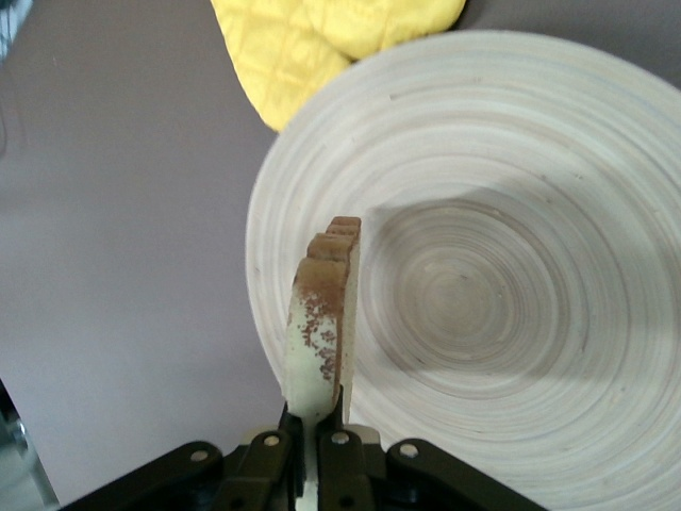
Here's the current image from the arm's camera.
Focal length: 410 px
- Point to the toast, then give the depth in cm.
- [321, 331], 12 centimeters
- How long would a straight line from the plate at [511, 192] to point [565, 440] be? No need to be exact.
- About 14 centimeters
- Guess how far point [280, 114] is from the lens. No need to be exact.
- About 29 centimeters
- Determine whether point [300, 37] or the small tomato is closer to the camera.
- I don't see a small tomato.
